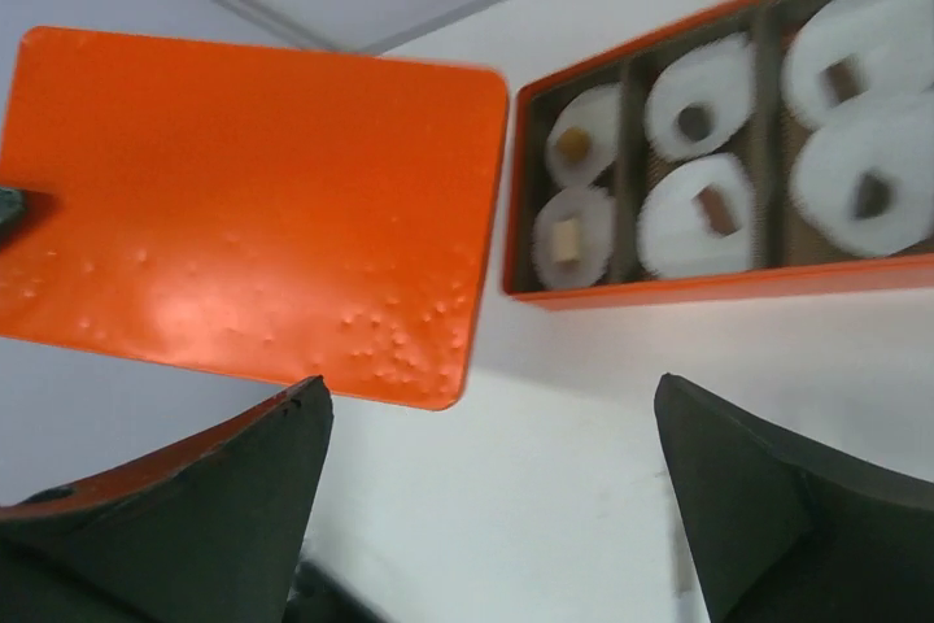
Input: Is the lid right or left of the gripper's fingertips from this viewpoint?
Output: Left
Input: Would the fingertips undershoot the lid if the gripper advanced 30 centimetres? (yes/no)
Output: No
